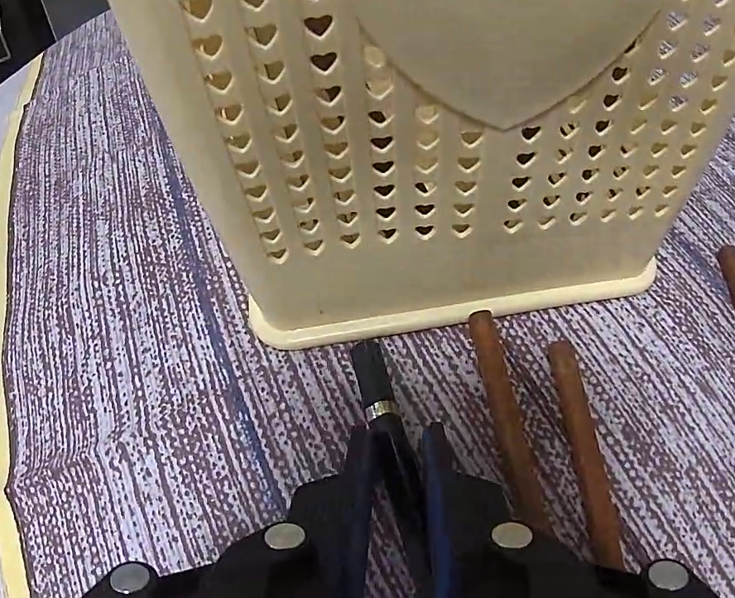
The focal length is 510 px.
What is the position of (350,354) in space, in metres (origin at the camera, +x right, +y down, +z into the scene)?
(-0.005, 0.016, 0.145)

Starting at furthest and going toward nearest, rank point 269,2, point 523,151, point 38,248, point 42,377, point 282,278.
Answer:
point 38,248 → point 42,377 → point 282,278 → point 523,151 → point 269,2

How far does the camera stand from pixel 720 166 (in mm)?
181

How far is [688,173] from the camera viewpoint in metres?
0.109

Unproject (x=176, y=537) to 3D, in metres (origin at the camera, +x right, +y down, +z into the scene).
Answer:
(-0.052, 0.063, 0.118)

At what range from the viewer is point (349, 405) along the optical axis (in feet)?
0.450

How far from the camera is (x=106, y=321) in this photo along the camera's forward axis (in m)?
0.161

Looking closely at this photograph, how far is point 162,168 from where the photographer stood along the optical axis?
20.5 centimetres

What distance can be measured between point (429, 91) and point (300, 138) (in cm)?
2.5

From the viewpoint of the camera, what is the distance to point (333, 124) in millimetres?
91

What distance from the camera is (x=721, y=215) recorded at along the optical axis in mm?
166

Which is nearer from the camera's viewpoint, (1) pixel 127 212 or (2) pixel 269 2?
(2) pixel 269 2

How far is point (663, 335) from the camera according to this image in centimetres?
14.0

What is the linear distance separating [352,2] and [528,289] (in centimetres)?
10.1

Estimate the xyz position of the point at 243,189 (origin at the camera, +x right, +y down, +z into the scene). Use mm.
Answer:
(-25, -22, 100)

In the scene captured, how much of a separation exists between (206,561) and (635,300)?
5.86 inches

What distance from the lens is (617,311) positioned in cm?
14.6

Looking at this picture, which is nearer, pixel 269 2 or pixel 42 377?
pixel 269 2

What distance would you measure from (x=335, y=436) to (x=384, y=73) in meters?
0.092

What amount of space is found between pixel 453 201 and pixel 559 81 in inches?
1.47

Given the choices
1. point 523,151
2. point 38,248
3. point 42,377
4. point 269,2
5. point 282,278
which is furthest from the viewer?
point 38,248

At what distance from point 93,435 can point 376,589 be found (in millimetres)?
95

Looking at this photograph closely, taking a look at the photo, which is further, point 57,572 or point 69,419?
point 69,419
